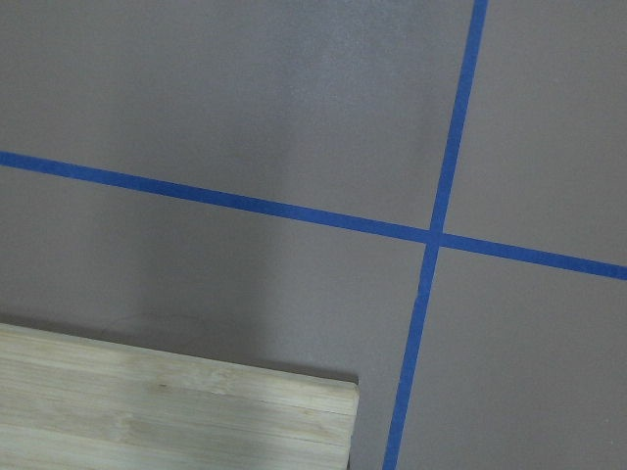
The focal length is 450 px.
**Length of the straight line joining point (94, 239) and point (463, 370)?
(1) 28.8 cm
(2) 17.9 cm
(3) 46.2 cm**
(1)

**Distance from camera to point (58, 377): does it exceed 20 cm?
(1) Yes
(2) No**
(1)

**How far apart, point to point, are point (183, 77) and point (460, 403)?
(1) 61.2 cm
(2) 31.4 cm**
(2)

